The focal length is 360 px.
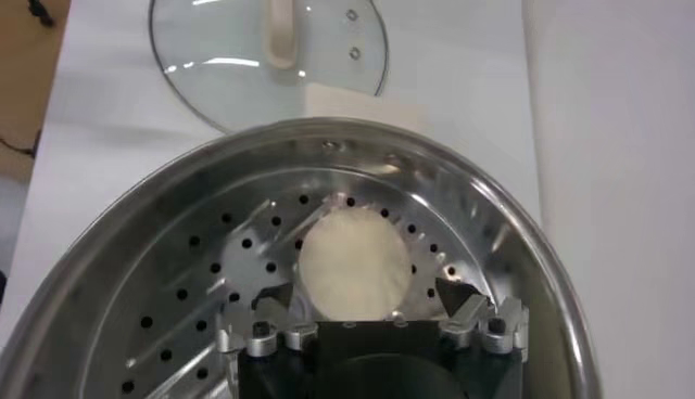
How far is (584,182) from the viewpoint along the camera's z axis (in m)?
0.447

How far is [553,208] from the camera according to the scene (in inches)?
19.12

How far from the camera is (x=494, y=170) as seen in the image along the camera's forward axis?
1.579 feet

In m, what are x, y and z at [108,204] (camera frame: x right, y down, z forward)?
(-0.244, -0.002, 0.358)

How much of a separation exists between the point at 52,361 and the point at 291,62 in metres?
0.338

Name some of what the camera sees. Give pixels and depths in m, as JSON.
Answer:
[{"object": "baozi", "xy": [355, 264], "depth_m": 0.221}]

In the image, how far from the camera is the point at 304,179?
0.260 metres

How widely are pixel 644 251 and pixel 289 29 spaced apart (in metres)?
0.452

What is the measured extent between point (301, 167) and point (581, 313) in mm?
197

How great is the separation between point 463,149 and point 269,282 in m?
0.335

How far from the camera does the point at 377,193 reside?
0.884ft

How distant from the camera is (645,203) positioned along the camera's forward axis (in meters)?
0.391

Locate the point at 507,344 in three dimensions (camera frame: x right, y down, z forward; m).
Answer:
(0.065, 0.057, 0.147)

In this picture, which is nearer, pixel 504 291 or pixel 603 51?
pixel 504 291

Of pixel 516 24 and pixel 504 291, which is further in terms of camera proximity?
pixel 516 24

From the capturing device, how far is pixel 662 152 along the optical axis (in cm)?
39.3

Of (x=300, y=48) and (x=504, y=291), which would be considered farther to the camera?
(x=300, y=48)

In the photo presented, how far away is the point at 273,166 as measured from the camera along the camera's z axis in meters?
0.247
